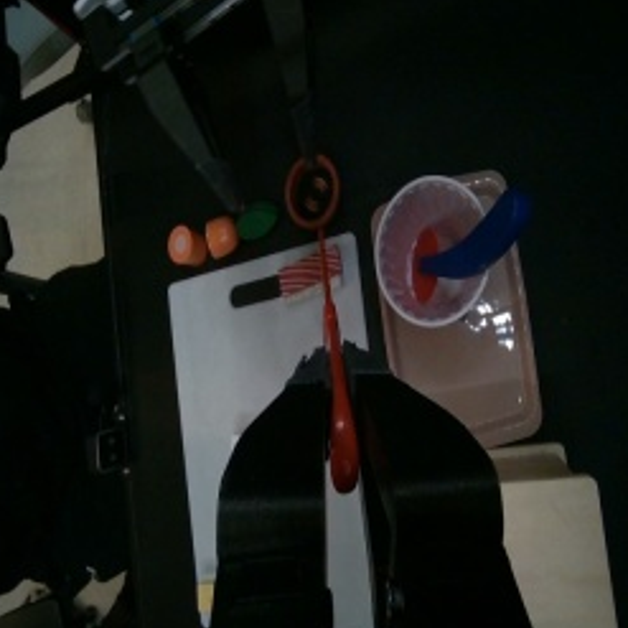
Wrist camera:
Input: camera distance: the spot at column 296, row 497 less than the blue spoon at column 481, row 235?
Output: Yes
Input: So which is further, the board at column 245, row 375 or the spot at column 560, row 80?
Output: The board at column 245, row 375
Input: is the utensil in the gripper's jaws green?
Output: No, the utensil in the jaws is red.
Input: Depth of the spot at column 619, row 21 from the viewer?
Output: 41.4 centimeters
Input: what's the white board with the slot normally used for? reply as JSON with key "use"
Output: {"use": "cutting food on"}
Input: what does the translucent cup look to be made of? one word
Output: plastic
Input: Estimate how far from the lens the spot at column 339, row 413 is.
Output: 10.7 centimeters
